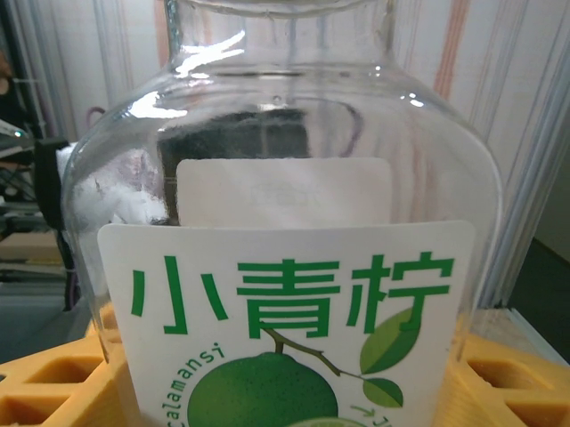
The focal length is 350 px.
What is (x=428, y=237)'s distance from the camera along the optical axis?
0.175 feet

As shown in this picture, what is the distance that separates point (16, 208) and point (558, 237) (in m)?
3.258

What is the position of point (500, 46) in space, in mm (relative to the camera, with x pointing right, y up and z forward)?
(408, 308, 650)

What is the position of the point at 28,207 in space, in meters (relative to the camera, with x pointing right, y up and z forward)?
(-0.873, 0.012, 1.195)

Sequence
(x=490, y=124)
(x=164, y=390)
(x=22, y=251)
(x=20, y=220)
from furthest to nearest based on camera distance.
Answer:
(x=20, y=220), (x=22, y=251), (x=490, y=124), (x=164, y=390)

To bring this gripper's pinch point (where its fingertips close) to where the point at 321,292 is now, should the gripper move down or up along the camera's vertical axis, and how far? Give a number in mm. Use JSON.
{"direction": "up", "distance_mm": 21}

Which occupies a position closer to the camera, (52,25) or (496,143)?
(52,25)

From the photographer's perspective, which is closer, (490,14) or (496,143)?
(490,14)

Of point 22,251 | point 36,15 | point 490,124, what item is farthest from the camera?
point 22,251

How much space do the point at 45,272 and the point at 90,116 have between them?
453 millimetres

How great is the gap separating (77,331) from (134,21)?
0.610 meters

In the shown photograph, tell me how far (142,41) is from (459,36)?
1.900 feet

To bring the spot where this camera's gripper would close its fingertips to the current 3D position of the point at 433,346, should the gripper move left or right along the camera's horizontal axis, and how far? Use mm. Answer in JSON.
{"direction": "right", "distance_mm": 24}

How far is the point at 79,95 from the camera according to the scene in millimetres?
665

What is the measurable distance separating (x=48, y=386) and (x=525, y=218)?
3.027 ft

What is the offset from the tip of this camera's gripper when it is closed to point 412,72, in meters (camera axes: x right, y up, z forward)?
(0.247, 0.299, 0.571)

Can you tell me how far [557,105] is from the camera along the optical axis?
0.684 m

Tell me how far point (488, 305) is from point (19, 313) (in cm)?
110.3

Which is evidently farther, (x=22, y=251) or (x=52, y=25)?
(x=22, y=251)

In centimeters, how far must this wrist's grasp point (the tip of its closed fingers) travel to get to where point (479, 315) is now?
87.9

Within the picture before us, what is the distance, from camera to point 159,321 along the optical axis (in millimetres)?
57

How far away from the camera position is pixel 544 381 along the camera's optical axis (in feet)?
0.204

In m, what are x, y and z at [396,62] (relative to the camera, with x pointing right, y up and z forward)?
(0.199, 0.260, 0.611)

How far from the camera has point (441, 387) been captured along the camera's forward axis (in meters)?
0.061

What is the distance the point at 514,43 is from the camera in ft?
2.125

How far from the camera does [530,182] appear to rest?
2.456ft

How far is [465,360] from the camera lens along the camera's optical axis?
0.227ft
